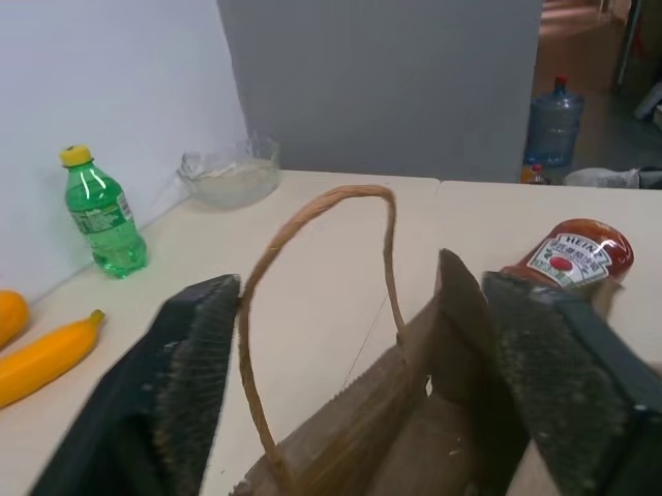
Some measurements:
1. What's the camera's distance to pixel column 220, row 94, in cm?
72.8 centimetres
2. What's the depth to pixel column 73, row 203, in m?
0.465 metres
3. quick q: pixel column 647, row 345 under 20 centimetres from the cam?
no
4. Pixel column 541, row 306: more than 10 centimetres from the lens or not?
no
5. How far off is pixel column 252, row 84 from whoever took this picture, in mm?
751 millimetres
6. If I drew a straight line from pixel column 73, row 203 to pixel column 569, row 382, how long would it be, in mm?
523 millimetres
